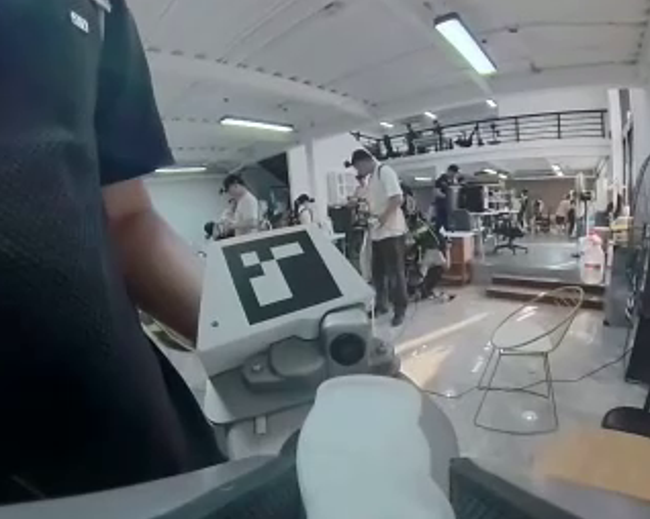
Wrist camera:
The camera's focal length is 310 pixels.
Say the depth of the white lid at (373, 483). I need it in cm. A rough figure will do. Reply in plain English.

Measured from the camera, the white lid at (373, 483) is 8 cm away.

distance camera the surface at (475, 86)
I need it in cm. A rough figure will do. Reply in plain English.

The surface at (475, 86) has a depth from the camera of 352 cm.

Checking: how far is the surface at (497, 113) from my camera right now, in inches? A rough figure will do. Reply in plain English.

From where the picture was taken, the surface at (497, 113) is about 174 in away.

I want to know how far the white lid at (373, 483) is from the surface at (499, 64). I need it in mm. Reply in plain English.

The distance of the white lid at (373, 483) from the surface at (499, 64) is about 4160 mm.

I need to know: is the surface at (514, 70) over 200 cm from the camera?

yes

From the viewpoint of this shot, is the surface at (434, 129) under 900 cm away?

yes

